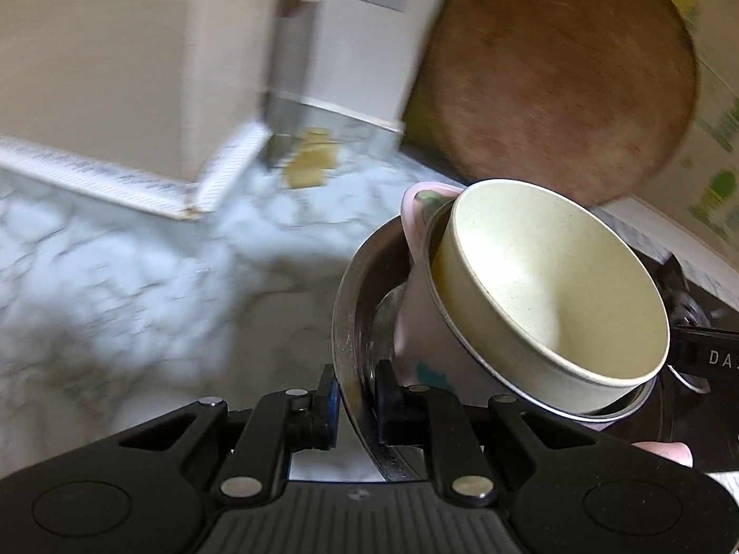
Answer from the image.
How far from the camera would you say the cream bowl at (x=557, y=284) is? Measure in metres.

About 0.176 m.

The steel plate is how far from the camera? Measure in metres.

About 0.148 m.

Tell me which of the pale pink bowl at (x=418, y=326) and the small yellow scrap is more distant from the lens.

The small yellow scrap.

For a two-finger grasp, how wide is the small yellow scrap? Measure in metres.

About 0.050 m.

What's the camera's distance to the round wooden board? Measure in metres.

About 0.375 m.

